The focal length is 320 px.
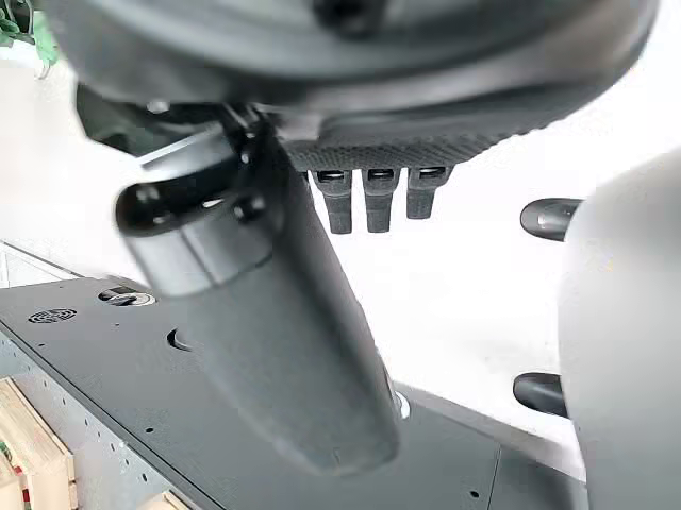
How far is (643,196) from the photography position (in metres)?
0.121

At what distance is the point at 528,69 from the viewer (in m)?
0.048

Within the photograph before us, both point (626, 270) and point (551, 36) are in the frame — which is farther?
point (626, 270)

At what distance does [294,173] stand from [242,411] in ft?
0.171

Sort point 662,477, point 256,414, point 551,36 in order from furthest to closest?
point 662,477
point 256,414
point 551,36

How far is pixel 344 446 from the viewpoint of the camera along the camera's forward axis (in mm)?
76

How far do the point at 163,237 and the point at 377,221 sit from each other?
0.141m

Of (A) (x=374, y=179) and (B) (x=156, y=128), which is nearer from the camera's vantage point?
(B) (x=156, y=128)

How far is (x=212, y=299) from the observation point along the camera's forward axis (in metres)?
0.055

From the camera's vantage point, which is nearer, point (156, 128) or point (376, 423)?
point (156, 128)

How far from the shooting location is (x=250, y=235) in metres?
0.053

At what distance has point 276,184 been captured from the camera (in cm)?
5.7

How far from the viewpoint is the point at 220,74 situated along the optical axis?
0.151 ft

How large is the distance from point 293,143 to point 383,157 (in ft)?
0.095

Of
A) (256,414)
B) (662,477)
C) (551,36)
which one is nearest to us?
(551,36)

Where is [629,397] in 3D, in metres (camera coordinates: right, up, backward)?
(0.097, -0.046, -0.106)

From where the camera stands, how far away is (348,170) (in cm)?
11.0

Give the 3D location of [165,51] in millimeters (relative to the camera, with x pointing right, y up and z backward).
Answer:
(-23, 28, -44)

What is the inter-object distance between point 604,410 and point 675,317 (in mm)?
40

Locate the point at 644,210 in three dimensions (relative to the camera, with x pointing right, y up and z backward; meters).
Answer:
(0.113, 0.019, -0.118)

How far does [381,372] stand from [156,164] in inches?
2.72

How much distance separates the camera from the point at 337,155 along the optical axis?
0.081m

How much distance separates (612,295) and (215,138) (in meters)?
0.139
